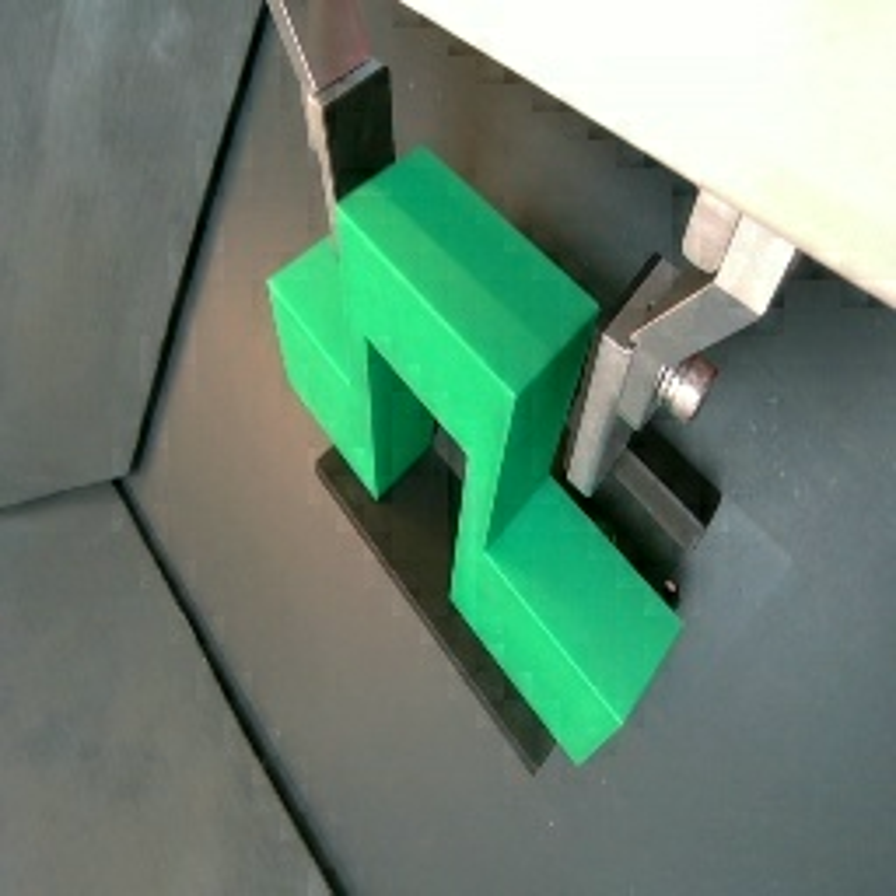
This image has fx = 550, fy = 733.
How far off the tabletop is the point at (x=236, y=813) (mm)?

22 mm.

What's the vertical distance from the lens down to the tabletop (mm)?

198 mm.

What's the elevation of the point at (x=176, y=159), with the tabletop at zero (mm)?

20 mm.

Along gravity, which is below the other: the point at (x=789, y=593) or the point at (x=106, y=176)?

The point at (x=789, y=593).

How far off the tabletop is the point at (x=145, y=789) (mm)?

45 mm.

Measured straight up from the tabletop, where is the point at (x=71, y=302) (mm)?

43 mm.

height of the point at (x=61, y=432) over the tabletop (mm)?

37 mm.

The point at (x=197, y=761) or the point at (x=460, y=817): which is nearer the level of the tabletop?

The point at (x=460, y=817).

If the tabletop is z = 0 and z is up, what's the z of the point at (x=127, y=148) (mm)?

36 mm.

